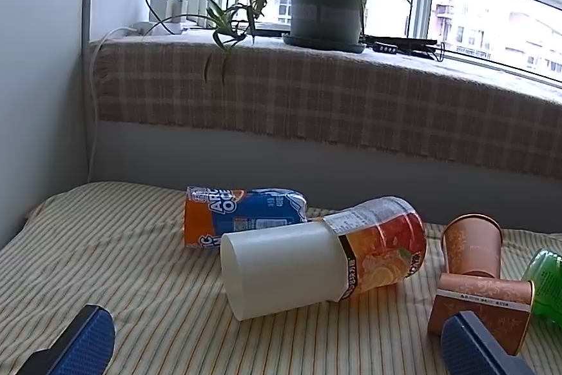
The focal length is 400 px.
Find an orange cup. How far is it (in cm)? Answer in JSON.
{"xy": [471, 241], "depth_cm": 35.8}
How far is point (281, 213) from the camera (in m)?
0.391
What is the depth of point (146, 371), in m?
0.261
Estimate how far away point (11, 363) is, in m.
0.234
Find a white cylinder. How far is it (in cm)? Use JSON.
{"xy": [274, 270], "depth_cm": 30.1}
